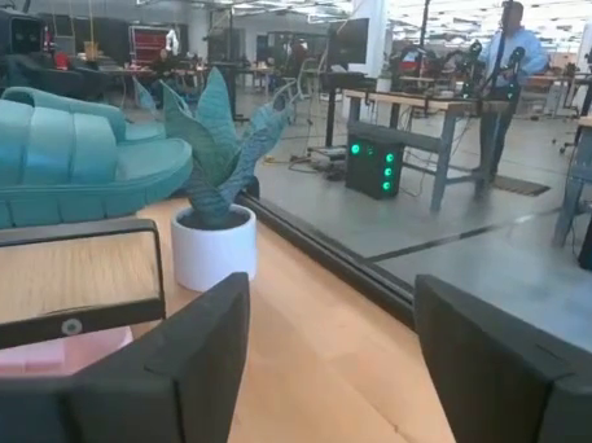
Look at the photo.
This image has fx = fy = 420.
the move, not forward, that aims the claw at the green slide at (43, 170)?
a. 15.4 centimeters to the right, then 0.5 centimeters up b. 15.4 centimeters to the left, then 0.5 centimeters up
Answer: b
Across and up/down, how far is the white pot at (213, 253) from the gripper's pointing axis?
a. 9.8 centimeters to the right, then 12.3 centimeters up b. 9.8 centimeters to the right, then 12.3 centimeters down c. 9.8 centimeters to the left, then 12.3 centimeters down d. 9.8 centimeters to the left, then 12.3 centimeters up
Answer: c
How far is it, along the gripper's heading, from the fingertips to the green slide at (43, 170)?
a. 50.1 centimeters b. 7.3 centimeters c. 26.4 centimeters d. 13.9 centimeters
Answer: d
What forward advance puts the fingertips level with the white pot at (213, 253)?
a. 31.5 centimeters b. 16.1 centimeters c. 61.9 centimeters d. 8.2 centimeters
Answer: a
